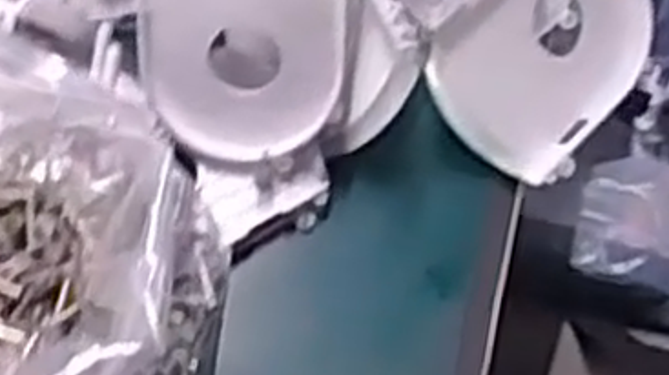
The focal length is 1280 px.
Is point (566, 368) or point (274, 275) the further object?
point (566, 368)

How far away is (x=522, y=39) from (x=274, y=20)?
3.47 inches

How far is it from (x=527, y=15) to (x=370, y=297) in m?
0.11

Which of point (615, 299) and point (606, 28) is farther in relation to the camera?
point (615, 299)

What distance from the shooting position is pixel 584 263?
599mm

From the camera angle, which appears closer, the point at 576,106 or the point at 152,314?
the point at 152,314

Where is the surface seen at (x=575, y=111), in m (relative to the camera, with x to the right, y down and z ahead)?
(0.081, -0.026, 0.441)

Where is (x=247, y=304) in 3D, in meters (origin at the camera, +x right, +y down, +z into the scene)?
(-0.029, 0.038, 0.416)

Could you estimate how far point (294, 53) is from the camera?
408 mm

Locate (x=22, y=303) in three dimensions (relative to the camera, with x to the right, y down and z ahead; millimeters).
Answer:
(-78, 29, 315)

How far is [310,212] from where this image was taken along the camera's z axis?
16.76 inches

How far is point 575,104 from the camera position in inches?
17.37

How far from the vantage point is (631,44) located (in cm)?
44.6

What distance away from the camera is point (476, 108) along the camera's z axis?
43.0 cm

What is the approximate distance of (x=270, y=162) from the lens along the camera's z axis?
0.42 m

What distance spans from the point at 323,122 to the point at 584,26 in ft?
0.33

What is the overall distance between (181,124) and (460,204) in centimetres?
10.0

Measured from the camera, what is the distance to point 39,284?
1.037 feet

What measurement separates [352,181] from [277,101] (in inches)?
1.62

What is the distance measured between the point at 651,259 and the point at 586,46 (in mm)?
185

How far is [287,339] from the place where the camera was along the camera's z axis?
41.7 cm

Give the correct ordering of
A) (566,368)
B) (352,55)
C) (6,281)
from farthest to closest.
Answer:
1. (566,368)
2. (352,55)
3. (6,281)

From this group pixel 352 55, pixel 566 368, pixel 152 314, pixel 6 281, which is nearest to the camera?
pixel 152 314
